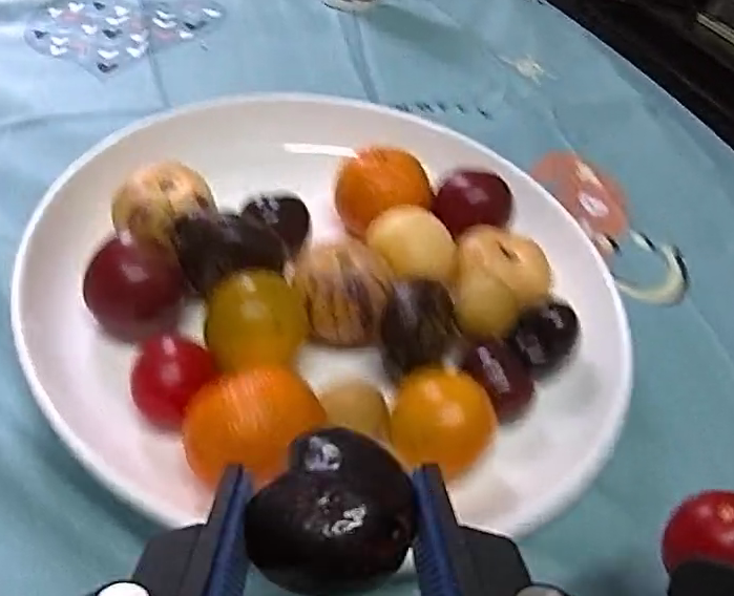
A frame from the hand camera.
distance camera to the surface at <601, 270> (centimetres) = 28.9
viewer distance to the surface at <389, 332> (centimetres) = 23.4
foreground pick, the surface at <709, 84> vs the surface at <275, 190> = surface at <275, 190>
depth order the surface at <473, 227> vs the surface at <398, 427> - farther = surface at <473, 227>
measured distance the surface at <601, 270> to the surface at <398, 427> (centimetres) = 13.9
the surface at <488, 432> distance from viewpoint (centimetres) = 21.5
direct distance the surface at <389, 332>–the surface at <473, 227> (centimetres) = 8.9
